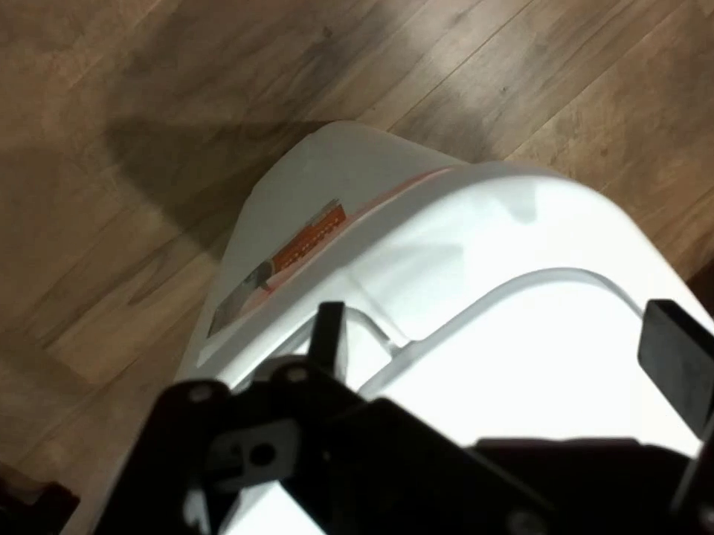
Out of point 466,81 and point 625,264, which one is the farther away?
That would be point 466,81.
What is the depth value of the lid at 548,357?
Estimated at 0.226m.
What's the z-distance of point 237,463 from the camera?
Point 237,463 sits about 0.113m away.
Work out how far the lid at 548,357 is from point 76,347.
Best guess: 0.733m.
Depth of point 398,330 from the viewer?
I'd say 0.219m.
